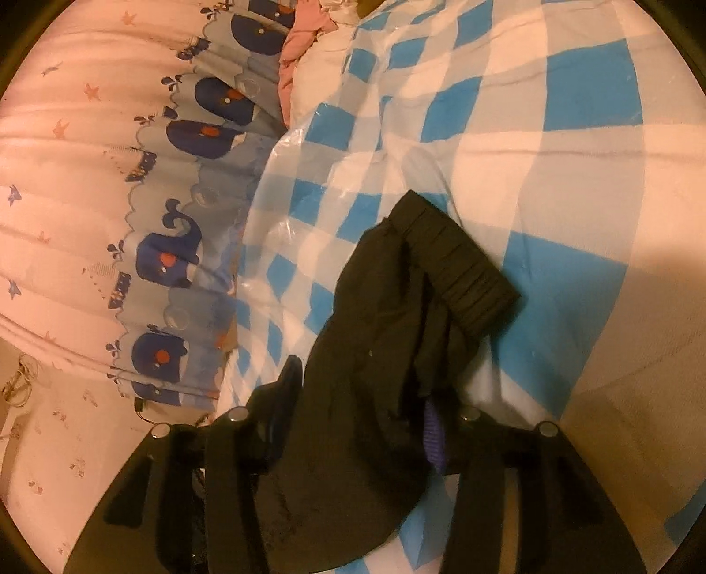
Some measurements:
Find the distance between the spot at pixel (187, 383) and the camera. It's 84.2 centimetres away.
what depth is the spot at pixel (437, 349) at 10.8 centimetres from the camera.
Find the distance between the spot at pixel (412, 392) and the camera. Its depth is about 10.6 centimetres.
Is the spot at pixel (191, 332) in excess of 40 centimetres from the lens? Yes
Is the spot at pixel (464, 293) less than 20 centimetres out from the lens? Yes
